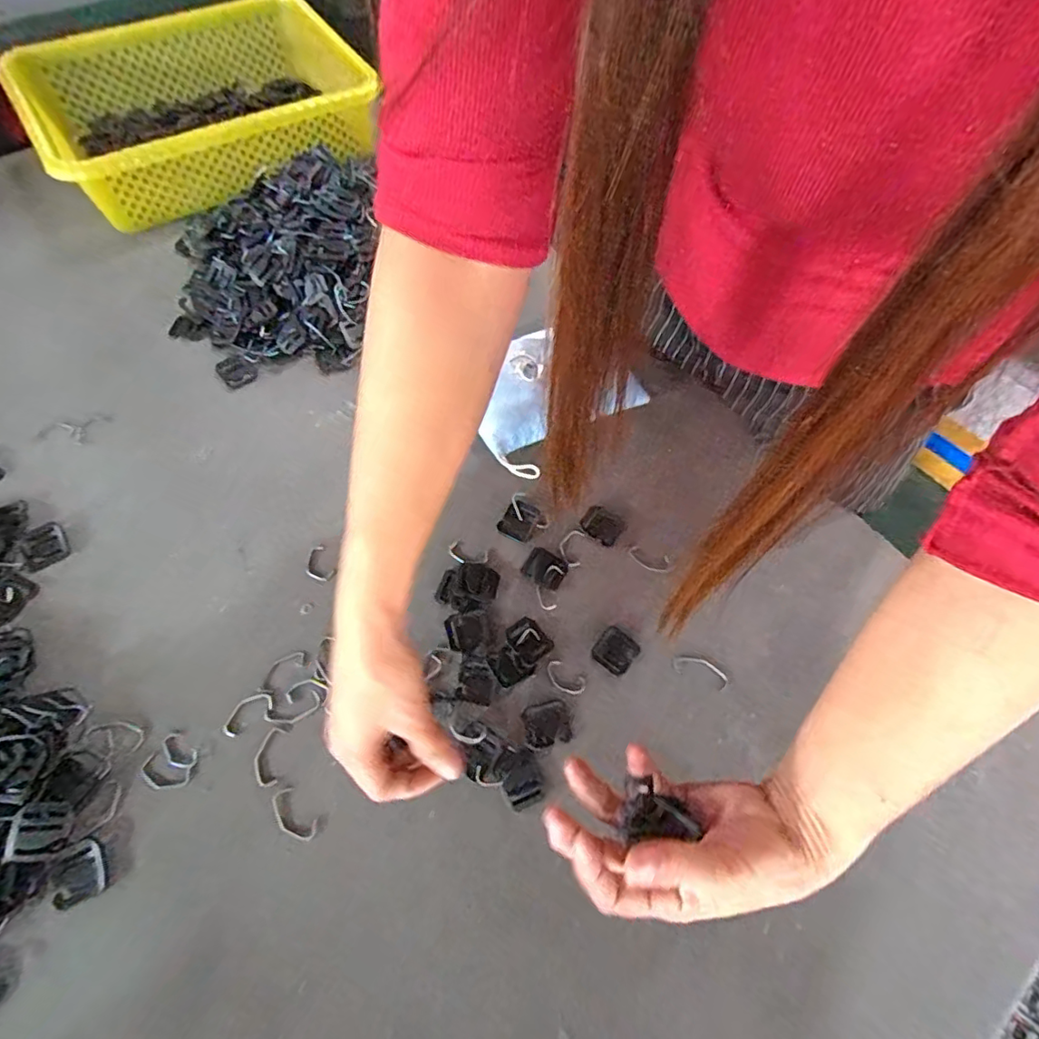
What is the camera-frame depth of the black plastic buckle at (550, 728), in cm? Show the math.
Opposite edges: (520, 717), (572, 717)
True size across the line of sight ≈ 3.8 cm
Apparent size = 572 - 520 = 52 px
Focal length ≈ 560 px
Distance = focal length · true size / apparent size = 560 · 3.8 / 52 = 40.9 cm
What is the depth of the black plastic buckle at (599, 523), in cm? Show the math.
Opposite edges: (584, 513), (620, 536)
True size across the line of sight ≈ 3.7 cm
Apparent size = √((620 - 584)² + (536 - 513)²) = 43 px
Distance = focal length · true size / apparent size = 560 · 3.7 / 43 = 48.2 cm
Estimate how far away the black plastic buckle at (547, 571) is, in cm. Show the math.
Opposite edges: (526, 558), (563, 580)
True size across the line of sight ≈ 3.5 cm
Apparent size = √((563 - 526)² + (580 - 558)²) = 43 px
Distance = focal length · true size / apparent size = 560 · 3.5 / 43 = 45.6 cm
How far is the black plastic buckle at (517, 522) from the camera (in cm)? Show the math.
Opposite edges: (534, 504), (512, 539)
True size across the line of sight ≈ 3.5 cm
Apparent size = √((534 - 512)² + (539 - 504)²) = 41 px
Distance = focal length · true size / apparent size = 560 · 3.5 / 41 = 47.8 cm
